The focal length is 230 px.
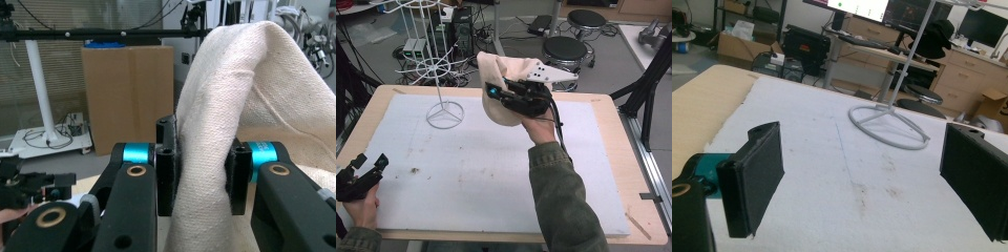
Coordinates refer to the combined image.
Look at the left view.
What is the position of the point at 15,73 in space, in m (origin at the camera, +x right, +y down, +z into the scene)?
(-1.531, -0.522, 2.281)

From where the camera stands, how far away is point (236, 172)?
8.3 centimetres

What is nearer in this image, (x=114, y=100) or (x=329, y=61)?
(x=114, y=100)

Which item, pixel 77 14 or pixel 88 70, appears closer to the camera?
pixel 88 70

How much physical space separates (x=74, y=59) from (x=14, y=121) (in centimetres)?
91.9

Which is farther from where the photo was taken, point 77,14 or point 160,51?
point 77,14

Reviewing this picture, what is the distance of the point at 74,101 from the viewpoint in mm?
2545

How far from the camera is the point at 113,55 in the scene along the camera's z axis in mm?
1756

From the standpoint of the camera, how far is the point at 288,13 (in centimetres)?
240.0

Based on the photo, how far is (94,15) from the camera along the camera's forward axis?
2.297 meters

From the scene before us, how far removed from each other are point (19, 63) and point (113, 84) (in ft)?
3.828

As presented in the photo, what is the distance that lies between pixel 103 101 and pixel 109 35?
86.8 centimetres

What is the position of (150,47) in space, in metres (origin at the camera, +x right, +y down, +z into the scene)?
(-0.136, -0.623, 1.813)

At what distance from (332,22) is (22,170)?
3597 mm

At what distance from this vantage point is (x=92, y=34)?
1049mm

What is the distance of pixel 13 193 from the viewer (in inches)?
14.17

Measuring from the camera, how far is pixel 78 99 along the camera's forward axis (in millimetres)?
2553
